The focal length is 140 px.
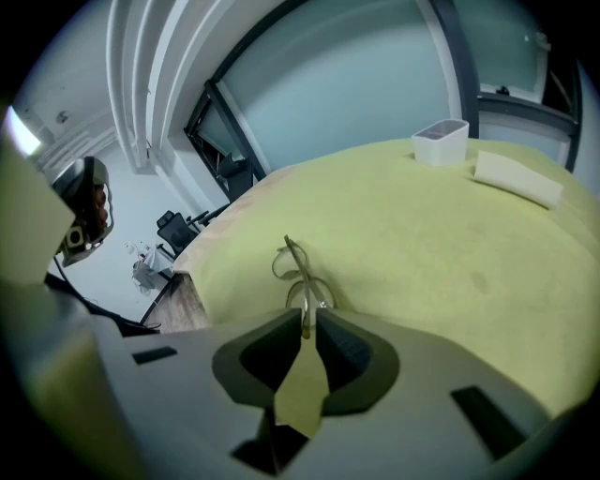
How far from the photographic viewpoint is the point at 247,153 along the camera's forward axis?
3.716 ft

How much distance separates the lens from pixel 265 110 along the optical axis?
864 millimetres

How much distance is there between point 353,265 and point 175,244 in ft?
8.54

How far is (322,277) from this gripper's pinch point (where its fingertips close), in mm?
60

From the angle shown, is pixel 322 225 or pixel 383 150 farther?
pixel 383 150

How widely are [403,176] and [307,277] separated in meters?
0.27

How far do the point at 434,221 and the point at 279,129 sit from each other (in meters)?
1.22

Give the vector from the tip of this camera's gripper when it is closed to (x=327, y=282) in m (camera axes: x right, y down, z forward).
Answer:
(0.033, -0.003, 0.044)

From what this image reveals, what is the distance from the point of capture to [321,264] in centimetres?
17.3

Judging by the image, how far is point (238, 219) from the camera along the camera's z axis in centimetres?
42.8

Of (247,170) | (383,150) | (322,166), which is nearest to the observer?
(383,150)

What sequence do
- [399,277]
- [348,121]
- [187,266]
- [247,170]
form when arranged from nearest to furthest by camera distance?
1. [399,277]
2. [187,266]
3. [348,121]
4. [247,170]

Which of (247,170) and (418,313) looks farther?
(247,170)

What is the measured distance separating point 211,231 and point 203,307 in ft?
1.19

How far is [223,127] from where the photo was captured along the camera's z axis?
1.15m

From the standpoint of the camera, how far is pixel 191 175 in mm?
1404

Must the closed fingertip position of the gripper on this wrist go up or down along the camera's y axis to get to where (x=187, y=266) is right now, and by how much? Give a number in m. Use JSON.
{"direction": "down", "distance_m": 0.035}

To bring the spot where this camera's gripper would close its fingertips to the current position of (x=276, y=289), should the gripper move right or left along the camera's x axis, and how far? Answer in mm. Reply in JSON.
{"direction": "left", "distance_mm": 29}

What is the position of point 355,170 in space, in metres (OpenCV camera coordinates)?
(0.141, -0.184, 0.354)

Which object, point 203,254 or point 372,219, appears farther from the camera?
point 203,254

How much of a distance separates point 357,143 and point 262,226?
89.2cm

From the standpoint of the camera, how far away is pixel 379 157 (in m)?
0.36

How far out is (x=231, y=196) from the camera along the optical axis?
1.21 meters

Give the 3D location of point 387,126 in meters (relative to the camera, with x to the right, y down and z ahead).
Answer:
(0.493, -0.659, 0.635)

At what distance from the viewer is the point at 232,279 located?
21.8 cm

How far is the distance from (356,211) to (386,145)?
429 millimetres

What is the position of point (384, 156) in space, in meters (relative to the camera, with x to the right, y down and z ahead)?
(0.241, -0.243, 0.356)
